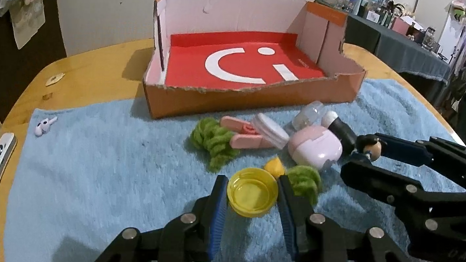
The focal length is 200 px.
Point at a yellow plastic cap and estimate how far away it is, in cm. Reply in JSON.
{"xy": [252, 192], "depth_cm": 11.5}
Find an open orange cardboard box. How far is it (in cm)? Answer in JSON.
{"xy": [252, 96], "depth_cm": 20.2}
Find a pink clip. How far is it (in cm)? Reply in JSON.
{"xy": [249, 135], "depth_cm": 16.4}
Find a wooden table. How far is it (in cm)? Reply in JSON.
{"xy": [88, 63], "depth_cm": 29.9}
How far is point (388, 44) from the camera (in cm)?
77.0
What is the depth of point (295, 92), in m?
0.21
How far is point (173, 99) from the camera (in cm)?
18.5
